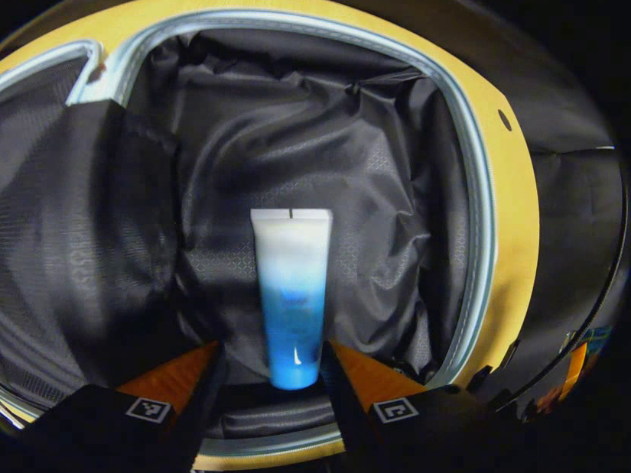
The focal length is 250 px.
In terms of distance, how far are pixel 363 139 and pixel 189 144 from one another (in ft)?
0.410

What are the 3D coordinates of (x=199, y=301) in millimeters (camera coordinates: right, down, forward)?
(-70, 46, 131)

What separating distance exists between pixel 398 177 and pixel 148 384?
0.713 ft

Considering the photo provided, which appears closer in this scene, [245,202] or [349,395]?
[349,395]

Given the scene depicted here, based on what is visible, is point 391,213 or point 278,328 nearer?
point 278,328

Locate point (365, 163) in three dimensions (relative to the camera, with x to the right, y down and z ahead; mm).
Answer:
(39, -62, 173)

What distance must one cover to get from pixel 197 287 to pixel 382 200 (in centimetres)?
14.6

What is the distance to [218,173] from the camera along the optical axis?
5.25 inches

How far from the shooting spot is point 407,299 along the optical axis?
0.612 ft

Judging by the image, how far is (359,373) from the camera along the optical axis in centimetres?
9.8

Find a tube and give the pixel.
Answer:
(291, 296)

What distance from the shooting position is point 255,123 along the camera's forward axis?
0.140 m

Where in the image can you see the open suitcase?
(494,220)

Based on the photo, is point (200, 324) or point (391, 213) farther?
point (391, 213)

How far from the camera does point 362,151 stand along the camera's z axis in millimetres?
172

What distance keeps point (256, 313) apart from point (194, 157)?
0.389 ft

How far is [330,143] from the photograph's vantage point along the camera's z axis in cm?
16.3

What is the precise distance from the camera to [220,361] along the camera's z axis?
0.113 metres

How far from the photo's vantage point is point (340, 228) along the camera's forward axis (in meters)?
0.167
